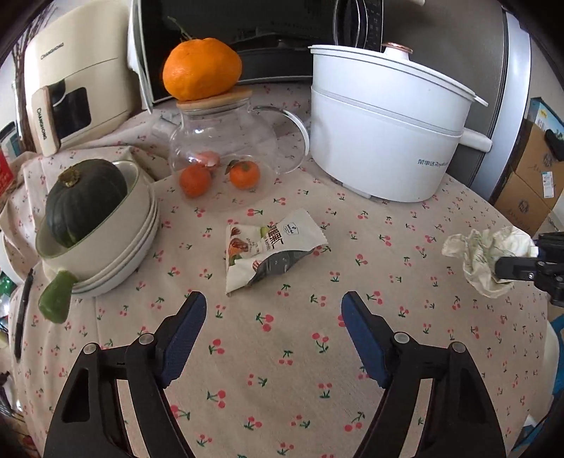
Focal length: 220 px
**If you measured straight from pixel 412,97 to pixel 314,265 with a ruler, what would you get? Tell me briefly.**
7.5 inches

**What depth would a depth sensor at the camera report for pixel 219,412? Tell me briefly.**
Estimated at 4.5 inches.

**Say the depth of pixel 177,391. Tell me briefly.**
Pixel 177,391 sits about 4.7 inches away.

**Work out how far pixel 260,98 is from the camera's viewpoint. Tell me briefly.**
The camera is 12.5 inches from pixel 260,98.

